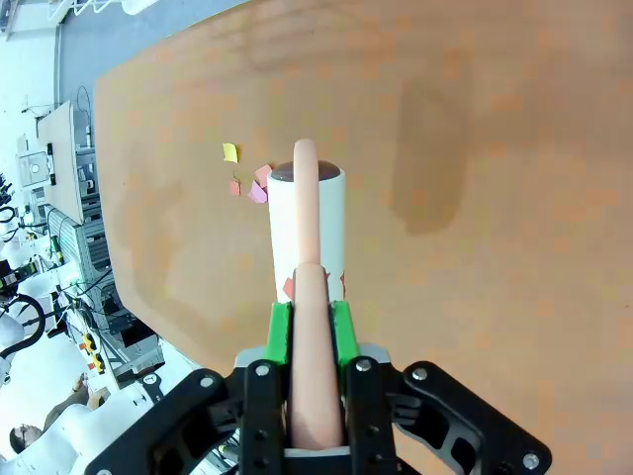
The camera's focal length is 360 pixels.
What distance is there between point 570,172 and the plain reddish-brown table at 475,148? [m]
~0.080 m.

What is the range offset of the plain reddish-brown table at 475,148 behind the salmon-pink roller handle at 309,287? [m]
~0.104 m.

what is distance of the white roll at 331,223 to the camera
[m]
~0.188 m.

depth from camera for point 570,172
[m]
~0.220 m.

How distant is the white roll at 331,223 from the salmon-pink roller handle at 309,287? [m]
~0.044 m.

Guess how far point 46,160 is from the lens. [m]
~1.655 m.

